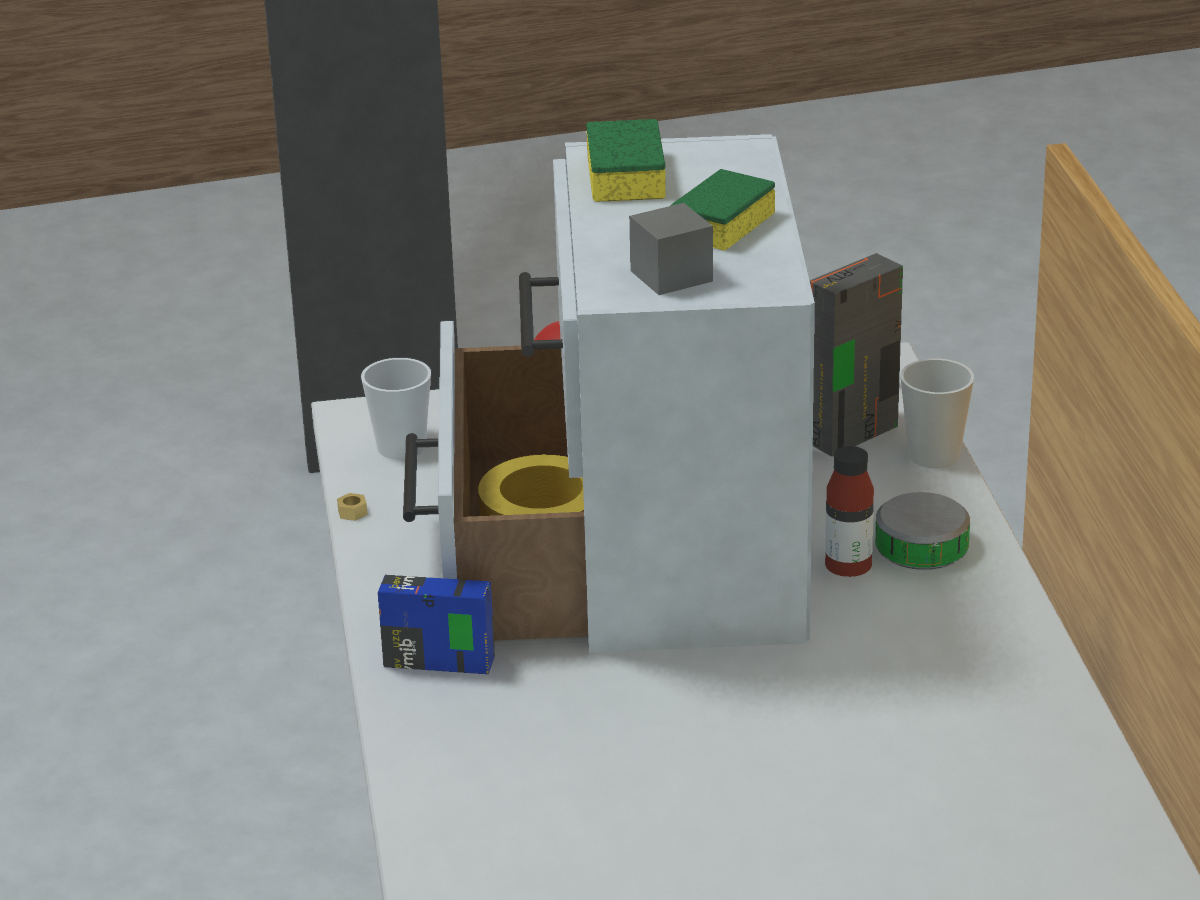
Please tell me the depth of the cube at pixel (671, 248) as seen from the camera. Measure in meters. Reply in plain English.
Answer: I'd say 2.26 m.
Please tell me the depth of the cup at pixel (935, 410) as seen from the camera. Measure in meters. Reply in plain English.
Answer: I'd say 2.63 m.
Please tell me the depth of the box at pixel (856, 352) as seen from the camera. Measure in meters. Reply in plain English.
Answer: I'd say 2.66 m.
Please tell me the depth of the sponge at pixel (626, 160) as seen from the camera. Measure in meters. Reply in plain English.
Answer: I'd say 2.43 m.
